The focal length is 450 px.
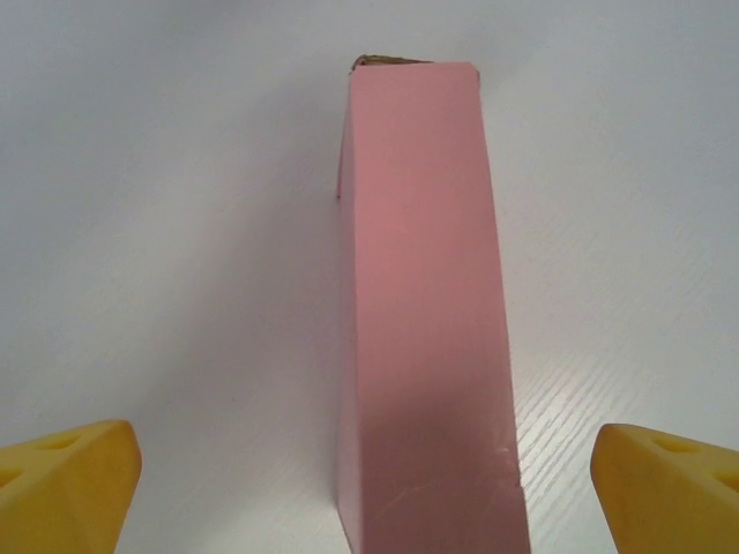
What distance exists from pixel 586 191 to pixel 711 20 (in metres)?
0.18

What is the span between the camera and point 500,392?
0.11 m

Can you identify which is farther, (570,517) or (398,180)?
(570,517)

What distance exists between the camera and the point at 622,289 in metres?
0.24

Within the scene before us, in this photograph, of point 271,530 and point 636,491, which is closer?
point 636,491

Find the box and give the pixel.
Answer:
(422, 300)

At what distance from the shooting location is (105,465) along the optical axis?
8.3cm

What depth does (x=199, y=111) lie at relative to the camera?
23.6 centimetres

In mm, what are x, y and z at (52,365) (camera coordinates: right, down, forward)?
(-136, 38, 195)

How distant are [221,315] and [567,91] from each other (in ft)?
0.78

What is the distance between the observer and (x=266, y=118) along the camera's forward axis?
0.24 metres

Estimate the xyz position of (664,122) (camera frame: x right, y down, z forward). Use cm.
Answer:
(18.2, -9.4, 27.3)

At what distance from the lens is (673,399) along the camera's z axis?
0.743 ft

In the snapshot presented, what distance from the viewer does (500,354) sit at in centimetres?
11.4

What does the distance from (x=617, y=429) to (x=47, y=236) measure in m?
0.23

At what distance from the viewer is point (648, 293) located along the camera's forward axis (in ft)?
0.79

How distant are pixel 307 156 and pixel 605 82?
18.8cm

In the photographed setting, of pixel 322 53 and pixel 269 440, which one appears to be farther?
pixel 322 53
